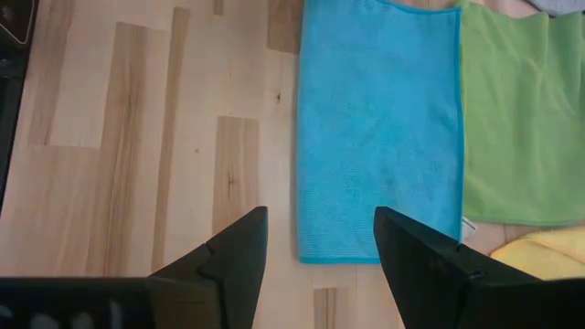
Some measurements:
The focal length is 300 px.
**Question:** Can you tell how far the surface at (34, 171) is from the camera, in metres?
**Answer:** around 0.212 m

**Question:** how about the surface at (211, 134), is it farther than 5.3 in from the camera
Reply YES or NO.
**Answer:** YES

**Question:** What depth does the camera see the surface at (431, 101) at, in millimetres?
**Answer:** around 337 mm

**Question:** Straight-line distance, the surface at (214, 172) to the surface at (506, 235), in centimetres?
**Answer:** around 34.0 cm

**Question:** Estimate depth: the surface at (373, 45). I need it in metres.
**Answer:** around 0.327 m

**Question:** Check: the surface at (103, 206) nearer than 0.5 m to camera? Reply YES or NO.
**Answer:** YES

